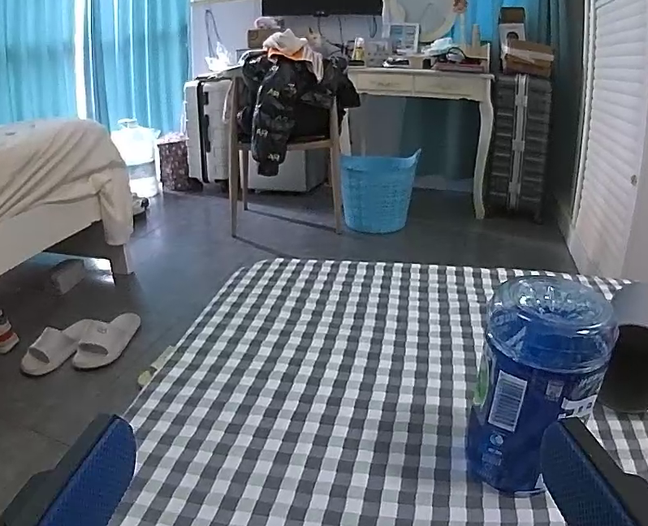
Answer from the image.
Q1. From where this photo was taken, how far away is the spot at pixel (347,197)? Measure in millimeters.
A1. Around 2183 millimeters.

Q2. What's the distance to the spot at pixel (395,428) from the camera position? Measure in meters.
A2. Close to 0.307 meters.

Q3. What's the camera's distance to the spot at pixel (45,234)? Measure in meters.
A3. Around 1.373 meters.

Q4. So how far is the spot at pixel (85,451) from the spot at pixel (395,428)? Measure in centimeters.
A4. Around 25.0 centimeters, point to point.

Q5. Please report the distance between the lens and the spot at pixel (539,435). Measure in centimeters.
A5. Close to 22.9 centimeters.

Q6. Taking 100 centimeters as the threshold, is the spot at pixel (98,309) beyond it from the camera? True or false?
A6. True.

